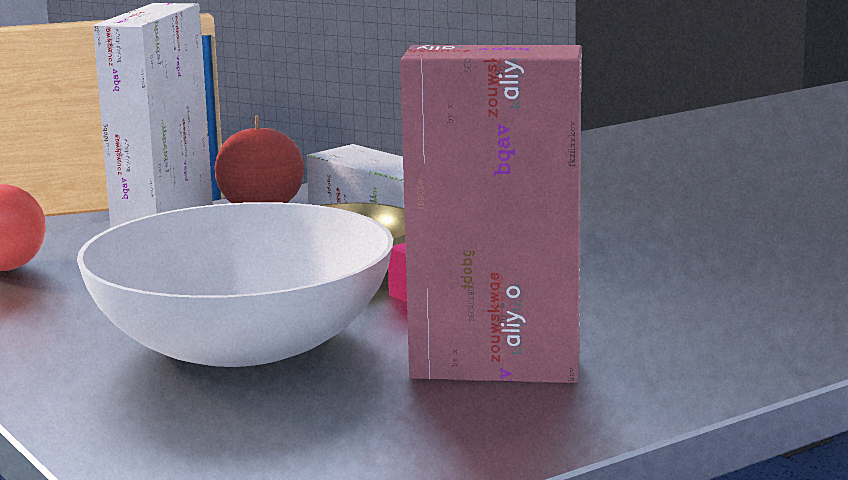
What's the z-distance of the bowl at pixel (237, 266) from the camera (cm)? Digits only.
96.8

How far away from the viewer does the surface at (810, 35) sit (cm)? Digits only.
261.9

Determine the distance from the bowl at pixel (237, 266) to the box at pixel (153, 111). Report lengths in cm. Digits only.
14.8

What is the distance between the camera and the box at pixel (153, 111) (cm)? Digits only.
105.4

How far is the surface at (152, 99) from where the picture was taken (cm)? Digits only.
105.1

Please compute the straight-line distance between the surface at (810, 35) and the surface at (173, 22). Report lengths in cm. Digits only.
175.2

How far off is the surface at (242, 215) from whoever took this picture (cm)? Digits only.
97.4

